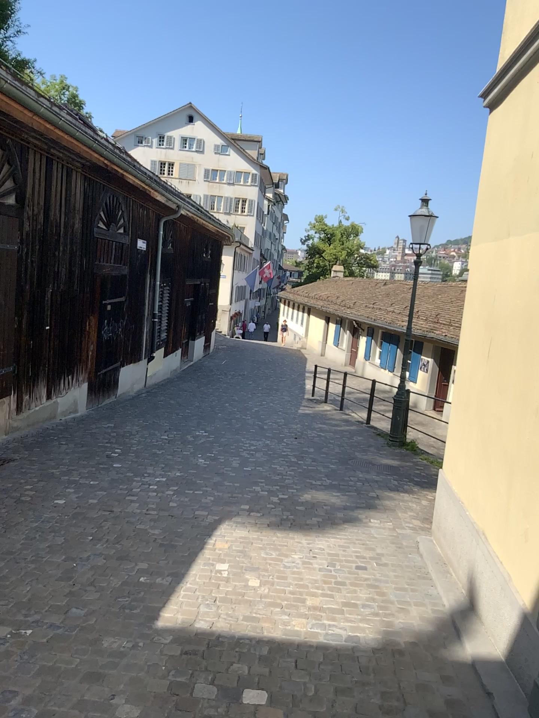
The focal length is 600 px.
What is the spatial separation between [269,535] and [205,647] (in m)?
1.72

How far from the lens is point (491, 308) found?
387cm

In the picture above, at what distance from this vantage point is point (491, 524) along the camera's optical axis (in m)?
3.38

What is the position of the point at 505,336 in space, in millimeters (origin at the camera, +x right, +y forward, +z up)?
(1372, 3512, 119)

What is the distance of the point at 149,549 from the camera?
4.19 m

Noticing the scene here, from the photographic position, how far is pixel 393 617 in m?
3.43

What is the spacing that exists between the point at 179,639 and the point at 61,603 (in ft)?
2.51

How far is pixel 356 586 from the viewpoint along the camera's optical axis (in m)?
3.82

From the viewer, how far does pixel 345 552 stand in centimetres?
438

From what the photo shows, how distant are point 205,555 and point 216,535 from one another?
402 millimetres

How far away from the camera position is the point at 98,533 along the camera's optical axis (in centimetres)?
445

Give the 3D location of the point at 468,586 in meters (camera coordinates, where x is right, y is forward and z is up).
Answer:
(1.19, 3.61, -1.38)

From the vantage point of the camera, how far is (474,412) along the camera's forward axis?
157 inches

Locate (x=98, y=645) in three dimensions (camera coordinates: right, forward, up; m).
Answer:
(-0.82, 2.86, -1.37)

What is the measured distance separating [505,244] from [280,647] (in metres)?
2.75

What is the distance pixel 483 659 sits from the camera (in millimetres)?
2947
